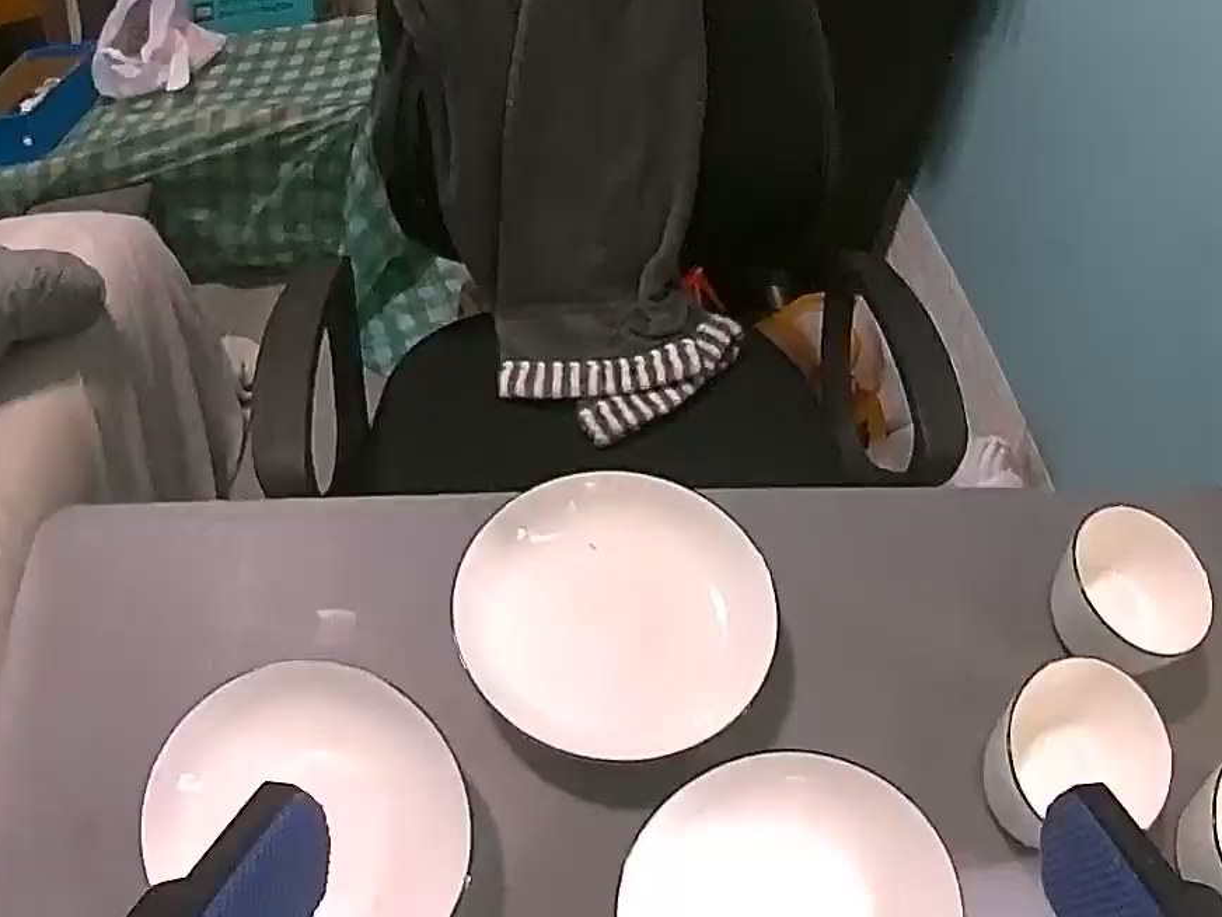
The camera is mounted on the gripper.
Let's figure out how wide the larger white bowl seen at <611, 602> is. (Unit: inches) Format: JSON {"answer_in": 6.7}
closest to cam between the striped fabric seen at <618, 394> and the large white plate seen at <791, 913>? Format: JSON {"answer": "large white plate"}
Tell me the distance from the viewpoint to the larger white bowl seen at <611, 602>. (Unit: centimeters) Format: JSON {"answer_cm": 46.9}
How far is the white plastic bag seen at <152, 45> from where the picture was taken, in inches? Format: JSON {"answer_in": 48.1}
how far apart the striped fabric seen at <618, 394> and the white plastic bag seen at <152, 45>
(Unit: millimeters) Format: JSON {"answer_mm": 1292}
